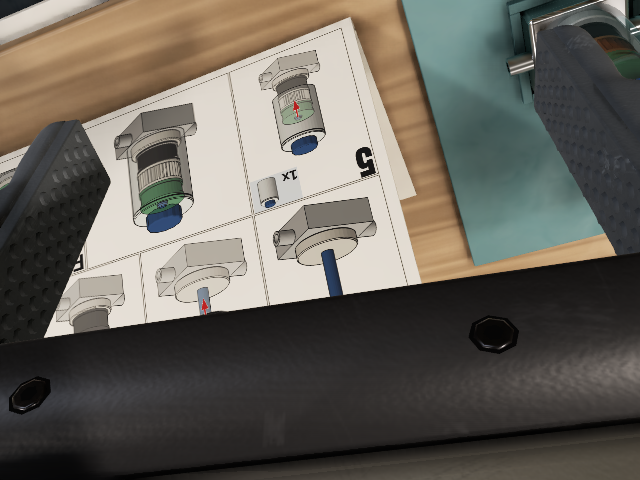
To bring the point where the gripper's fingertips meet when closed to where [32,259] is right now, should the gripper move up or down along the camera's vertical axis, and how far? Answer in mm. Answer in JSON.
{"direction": "down", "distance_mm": 36}

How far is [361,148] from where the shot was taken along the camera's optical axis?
1.444 ft

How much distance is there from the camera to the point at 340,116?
0.453m

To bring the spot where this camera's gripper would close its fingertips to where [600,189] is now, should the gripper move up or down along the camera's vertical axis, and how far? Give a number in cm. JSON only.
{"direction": "down", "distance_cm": 2.2}

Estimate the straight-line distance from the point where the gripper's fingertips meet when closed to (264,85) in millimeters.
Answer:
350

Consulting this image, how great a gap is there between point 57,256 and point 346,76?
1.192 ft

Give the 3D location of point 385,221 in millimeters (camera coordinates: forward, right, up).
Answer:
(419, 46, 13)

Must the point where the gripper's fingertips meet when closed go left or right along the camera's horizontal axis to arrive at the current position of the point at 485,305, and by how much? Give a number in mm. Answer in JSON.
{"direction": "right", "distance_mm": 21}

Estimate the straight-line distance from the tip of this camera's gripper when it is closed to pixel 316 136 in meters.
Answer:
0.309

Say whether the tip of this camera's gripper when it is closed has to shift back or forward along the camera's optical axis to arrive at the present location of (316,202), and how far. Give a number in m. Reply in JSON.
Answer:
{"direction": "forward", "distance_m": 0.291}

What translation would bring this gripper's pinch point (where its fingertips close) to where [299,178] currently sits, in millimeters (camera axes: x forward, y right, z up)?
(301, -12, 14)

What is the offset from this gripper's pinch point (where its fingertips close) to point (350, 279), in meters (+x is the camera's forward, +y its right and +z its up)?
(0.266, 0.025, -0.059)

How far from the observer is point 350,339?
6.3 cm

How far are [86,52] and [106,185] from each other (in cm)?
39.3

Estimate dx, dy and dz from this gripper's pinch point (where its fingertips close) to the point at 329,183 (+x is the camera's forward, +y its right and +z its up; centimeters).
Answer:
(29.1, 1.1, 1.0)

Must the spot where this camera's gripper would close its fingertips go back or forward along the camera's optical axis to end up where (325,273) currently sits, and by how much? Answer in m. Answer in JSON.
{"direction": "forward", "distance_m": 0.273}

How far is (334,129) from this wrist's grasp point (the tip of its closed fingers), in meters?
0.307

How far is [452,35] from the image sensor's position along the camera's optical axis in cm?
47.9

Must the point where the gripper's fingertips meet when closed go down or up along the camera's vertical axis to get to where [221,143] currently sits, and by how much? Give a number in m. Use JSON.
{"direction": "up", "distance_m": 0.046}
